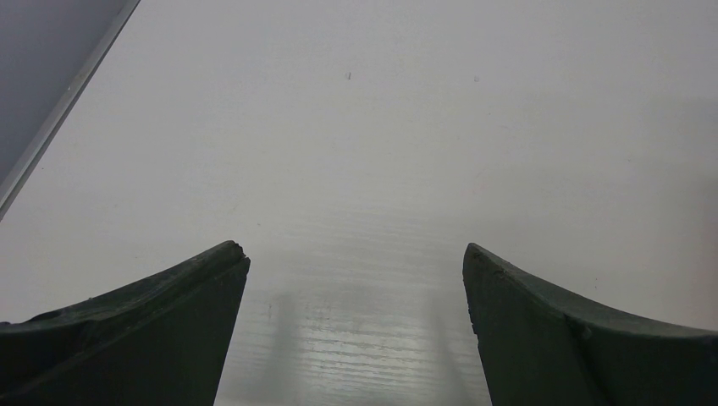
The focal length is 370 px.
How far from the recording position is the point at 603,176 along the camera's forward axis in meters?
0.225

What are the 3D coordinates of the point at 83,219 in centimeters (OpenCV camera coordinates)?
(-16.9, 0.7, 21.9)

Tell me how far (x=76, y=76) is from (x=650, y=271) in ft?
1.380

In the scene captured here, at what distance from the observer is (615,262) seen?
198 millimetres

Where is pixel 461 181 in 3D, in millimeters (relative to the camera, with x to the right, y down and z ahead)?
(60, -16, 226)

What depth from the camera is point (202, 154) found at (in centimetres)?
24.1

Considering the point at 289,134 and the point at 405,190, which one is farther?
the point at 289,134

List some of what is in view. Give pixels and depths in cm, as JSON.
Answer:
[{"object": "counter", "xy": [381, 127], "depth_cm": 24.9}]

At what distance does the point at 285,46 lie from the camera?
0.292m

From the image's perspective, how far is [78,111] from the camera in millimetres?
263

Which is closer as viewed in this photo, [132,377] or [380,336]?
[132,377]

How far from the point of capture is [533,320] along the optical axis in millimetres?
87

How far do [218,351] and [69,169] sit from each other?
0.199 m

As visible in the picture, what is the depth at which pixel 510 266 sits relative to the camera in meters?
0.115

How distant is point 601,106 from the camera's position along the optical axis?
9.98 inches

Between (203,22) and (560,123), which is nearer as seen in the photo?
(560,123)

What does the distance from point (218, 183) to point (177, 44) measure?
14.9cm

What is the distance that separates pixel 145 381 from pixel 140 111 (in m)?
0.239
